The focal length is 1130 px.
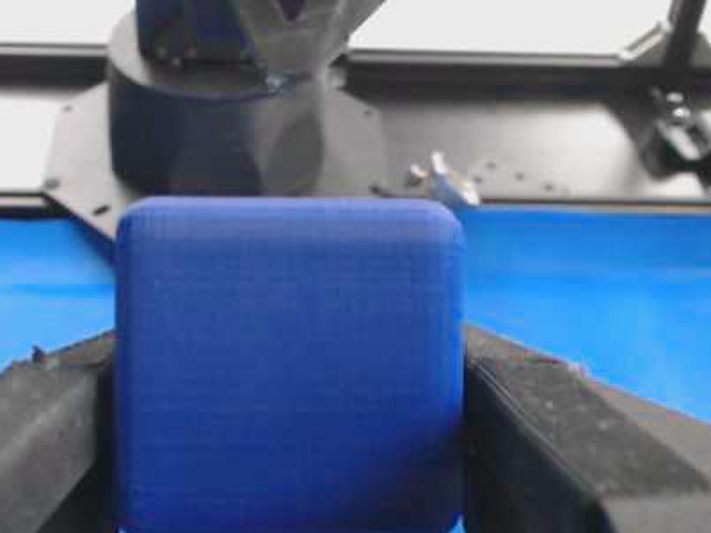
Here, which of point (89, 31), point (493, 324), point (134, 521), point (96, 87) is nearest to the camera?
point (134, 521)

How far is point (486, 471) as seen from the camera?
14.5 centimetres

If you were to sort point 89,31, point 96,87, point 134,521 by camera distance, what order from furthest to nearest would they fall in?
point 89,31 > point 96,87 > point 134,521

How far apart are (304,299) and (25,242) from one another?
1.713ft

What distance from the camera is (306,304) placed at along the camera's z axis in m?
0.14

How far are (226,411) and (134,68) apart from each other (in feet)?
1.62

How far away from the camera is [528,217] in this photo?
65.6cm

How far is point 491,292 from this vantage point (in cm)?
63.8

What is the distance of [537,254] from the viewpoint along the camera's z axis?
0.66 meters

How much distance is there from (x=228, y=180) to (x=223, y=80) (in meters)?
0.06

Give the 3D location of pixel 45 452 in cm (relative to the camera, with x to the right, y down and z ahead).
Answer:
(-3.4, 2.0, 12.0)

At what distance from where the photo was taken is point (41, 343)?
1.901 feet

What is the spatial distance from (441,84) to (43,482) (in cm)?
70.0

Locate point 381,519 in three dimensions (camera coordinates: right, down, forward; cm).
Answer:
(0.3, 3.1, 13.8)

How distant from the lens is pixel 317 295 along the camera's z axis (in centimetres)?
13.8

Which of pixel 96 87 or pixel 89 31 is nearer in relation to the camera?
pixel 96 87

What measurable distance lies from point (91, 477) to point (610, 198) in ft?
1.92

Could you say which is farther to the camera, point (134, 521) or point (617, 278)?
point (617, 278)

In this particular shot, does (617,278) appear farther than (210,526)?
Yes

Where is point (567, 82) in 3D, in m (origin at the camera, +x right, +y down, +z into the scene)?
(0.148, -0.128, 0.806)

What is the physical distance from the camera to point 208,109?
593mm

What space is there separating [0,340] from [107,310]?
2.30 inches

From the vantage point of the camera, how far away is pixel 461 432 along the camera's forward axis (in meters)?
0.14
